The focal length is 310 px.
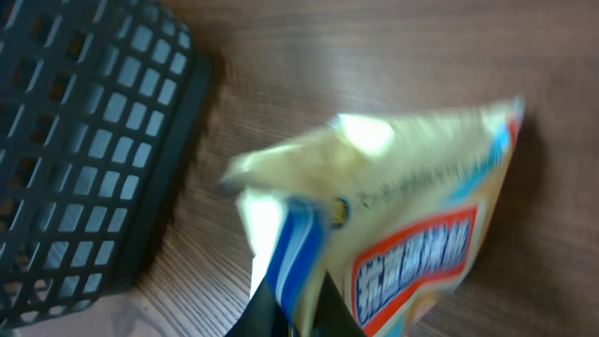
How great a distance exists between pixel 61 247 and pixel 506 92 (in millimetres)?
392

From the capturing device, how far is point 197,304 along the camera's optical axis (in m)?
0.303

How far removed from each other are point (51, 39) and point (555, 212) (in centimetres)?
36.8

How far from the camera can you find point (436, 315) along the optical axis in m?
0.198

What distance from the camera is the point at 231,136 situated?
0.335 m

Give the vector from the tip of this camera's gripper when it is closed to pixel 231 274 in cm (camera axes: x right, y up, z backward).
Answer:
(-6.5, -6.7, -19.5)

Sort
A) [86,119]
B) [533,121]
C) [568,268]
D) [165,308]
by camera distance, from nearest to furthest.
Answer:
[568,268]
[533,121]
[86,119]
[165,308]

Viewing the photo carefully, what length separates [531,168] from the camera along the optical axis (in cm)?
19.2

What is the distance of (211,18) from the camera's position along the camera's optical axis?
408 mm

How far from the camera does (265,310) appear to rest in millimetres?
64

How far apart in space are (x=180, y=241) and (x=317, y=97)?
0.711 ft

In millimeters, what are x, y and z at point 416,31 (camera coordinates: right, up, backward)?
(98, 116, -254)

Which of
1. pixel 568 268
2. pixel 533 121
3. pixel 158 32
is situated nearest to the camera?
pixel 568 268

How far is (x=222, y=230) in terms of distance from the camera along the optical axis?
1.014 feet

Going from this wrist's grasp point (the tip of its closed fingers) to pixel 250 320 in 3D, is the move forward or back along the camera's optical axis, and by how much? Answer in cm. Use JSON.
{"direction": "back", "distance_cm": 3.5}

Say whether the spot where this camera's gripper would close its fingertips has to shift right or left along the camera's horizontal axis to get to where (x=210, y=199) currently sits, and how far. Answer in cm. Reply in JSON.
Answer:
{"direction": "left", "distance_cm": 9.6}

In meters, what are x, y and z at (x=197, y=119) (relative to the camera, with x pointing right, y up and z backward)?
(-0.126, 0.061, -0.372)

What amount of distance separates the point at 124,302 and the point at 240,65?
0.315 metres

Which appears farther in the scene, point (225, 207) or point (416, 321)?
point (225, 207)

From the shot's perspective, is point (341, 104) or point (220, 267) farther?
point (220, 267)

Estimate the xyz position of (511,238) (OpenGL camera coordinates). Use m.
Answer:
(0.132, -0.043, -0.188)

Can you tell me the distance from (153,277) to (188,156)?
144mm

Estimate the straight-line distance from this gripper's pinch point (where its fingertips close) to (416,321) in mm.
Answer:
150

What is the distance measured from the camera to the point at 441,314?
198 mm

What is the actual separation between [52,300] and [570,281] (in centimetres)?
41.1

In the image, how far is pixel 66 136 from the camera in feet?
0.837

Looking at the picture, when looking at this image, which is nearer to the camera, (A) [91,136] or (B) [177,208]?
(A) [91,136]
